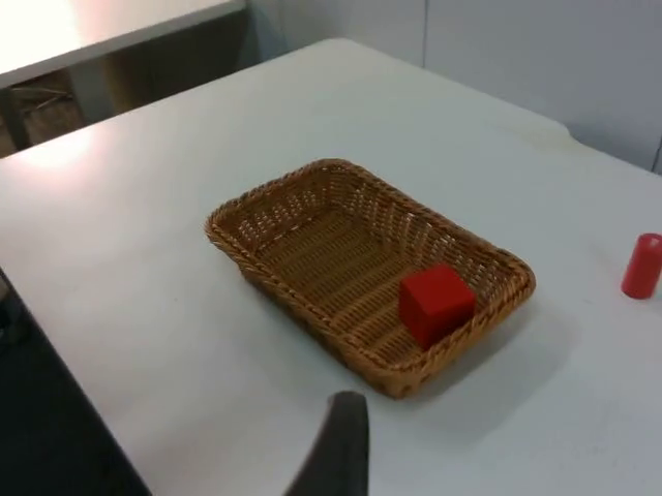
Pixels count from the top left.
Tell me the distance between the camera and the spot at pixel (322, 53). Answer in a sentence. The spot at pixel (322, 53) sits 44.4 in from the camera.
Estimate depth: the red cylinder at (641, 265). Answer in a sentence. The red cylinder at (641, 265) appears at a camera distance of 23.1 in.
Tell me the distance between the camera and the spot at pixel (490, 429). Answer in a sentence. The spot at pixel (490, 429) has a depth from the camera of 19.7 in.
